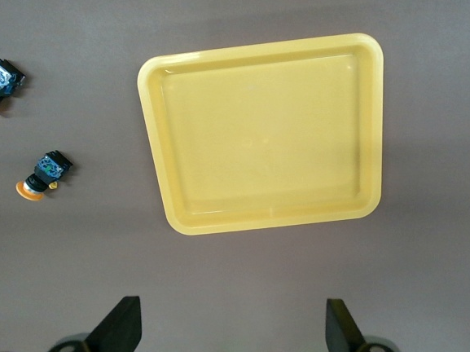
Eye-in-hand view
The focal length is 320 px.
the yellow tray located at (265,131) offset from the jaw tips along pointing direction: 13 inches
the yellow tray located at (265,131) left-right relation to gripper: Right
Fingers up or down in cam image for the yellow tray located at (265,131): Up
